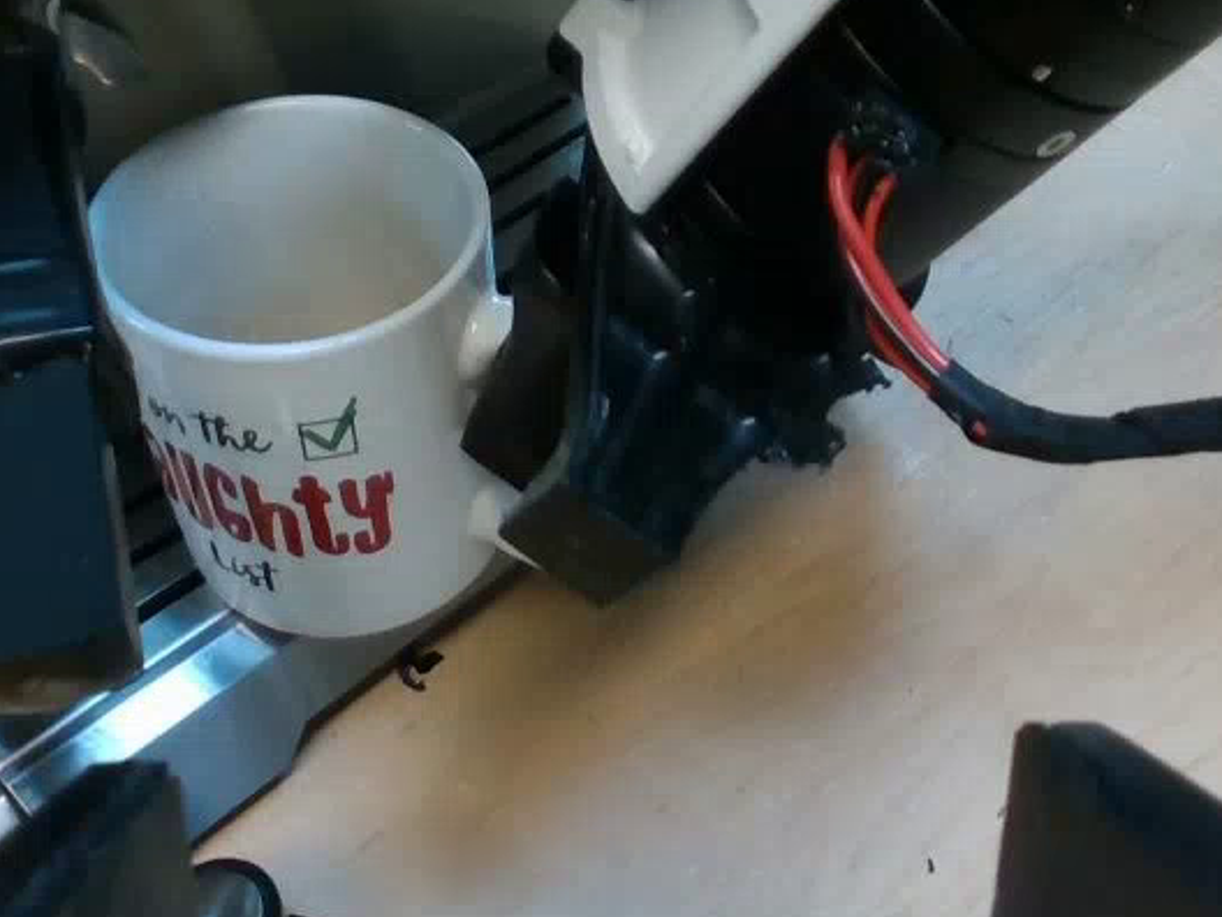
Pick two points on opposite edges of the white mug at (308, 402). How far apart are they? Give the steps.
True span ≈ 12.4 cm
Edges: (278, 98), (332, 637)
Apparent span = √((332 - 278)² + (637 - 98)²) = 542 px
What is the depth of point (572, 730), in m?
0.384
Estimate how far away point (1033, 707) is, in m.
0.391
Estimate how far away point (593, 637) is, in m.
0.403
